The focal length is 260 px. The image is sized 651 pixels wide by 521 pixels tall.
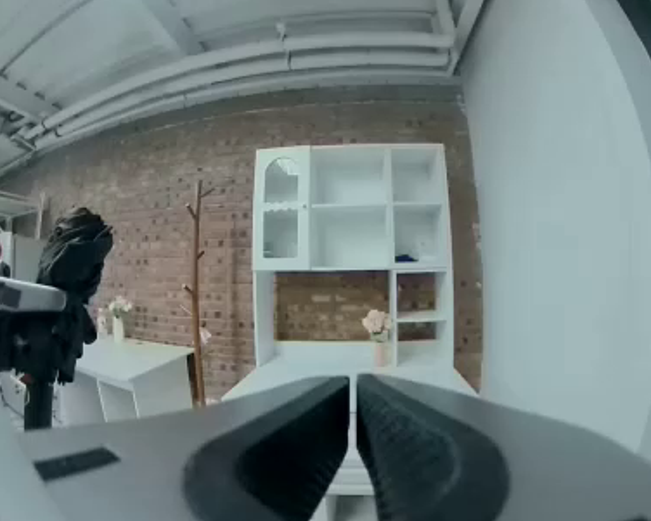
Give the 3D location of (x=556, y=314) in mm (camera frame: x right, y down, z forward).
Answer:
(887, 219, 788)

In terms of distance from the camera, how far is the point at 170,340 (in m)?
1.749

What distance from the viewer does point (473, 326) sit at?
146.1cm

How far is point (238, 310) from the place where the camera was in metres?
1.676

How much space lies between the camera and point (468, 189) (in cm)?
149.3

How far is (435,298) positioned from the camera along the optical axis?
1.410m

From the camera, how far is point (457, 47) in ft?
4.154

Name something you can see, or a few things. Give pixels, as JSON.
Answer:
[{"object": "umbrella", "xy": [71, 248]}]

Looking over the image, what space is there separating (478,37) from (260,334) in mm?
2189

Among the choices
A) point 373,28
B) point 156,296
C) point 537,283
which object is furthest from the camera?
point 156,296

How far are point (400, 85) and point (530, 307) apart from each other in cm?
163.0

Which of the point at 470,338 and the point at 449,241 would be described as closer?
the point at 449,241

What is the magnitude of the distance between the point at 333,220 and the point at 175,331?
4.453 ft

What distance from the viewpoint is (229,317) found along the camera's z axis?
168.4 centimetres

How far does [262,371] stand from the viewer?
1260 mm

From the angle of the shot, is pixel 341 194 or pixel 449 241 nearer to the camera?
pixel 449 241

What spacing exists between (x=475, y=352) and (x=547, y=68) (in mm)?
1565

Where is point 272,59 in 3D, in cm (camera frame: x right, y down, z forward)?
(-36.2, -126.5, 141.3)
